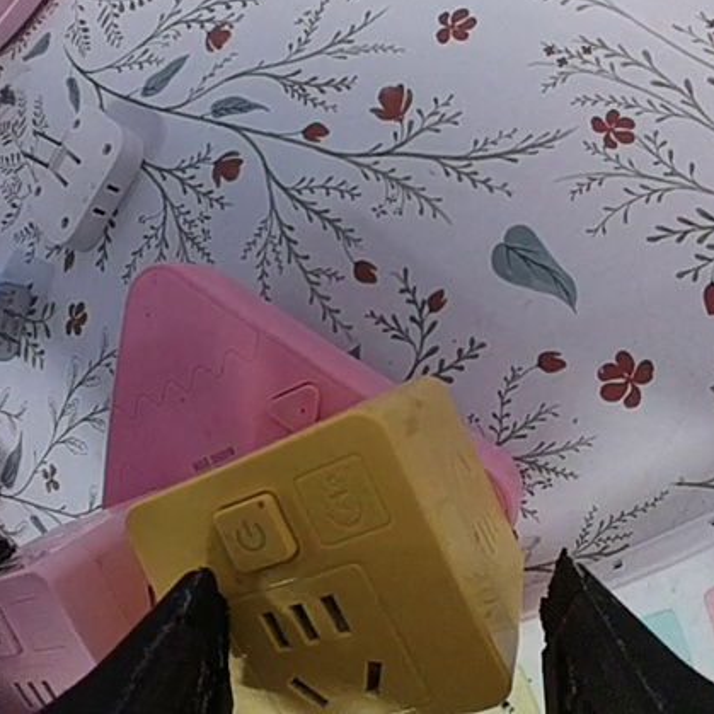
In a sideways sweep starting at the far left edge of the camera view, does the gripper line up with the white adapter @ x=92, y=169 before or after its current spot?
before

What sign is the white adapter's horizontal offset from centre if leftward counts as positive, positive or negative?
positive

